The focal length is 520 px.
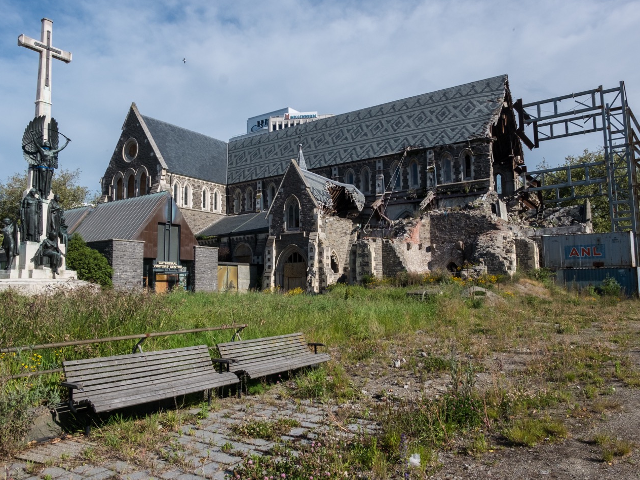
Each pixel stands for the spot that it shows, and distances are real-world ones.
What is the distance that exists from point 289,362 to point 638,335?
7744 millimetres

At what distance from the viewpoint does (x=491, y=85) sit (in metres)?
32.3

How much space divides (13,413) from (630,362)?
8.25 meters

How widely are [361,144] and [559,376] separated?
2931 centimetres

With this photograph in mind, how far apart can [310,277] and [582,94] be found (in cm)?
1972

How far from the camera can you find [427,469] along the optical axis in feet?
14.2

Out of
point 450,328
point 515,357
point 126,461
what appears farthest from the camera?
point 450,328

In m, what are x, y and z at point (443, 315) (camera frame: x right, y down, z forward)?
(3.36, 2.05, 14.04)

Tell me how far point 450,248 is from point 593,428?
22033 mm

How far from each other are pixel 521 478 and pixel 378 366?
4.67 metres

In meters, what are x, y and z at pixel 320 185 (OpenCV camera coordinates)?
(0.04, -3.11, 29.55)

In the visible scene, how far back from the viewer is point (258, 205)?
37444 mm

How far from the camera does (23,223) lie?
14.4 metres

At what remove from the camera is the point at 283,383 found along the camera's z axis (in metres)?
7.79

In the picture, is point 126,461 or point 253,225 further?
point 253,225

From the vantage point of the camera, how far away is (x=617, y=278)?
20686 mm

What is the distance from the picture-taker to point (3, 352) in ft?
17.2

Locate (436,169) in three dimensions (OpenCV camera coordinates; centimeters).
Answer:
(707, -427, 3114)

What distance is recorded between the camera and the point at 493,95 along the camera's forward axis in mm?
31667

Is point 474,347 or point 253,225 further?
point 253,225

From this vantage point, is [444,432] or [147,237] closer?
[444,432]

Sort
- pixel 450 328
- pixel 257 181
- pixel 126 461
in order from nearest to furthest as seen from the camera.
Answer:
1. pixel 126 461
2. pixel 450 328
3. pixel 257 181

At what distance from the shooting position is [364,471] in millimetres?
4342
